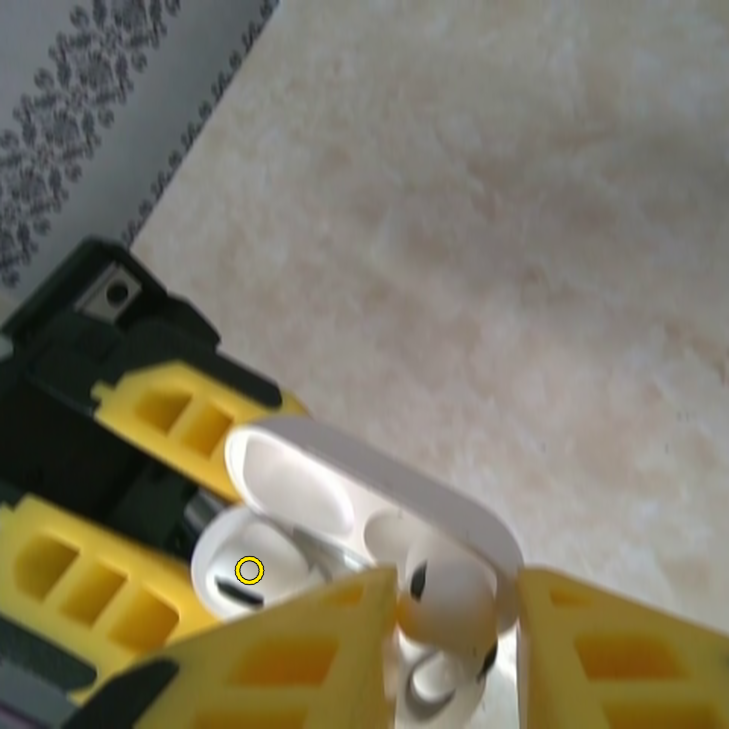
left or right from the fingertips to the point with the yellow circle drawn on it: left
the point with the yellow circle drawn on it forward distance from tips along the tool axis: 1.4 cm
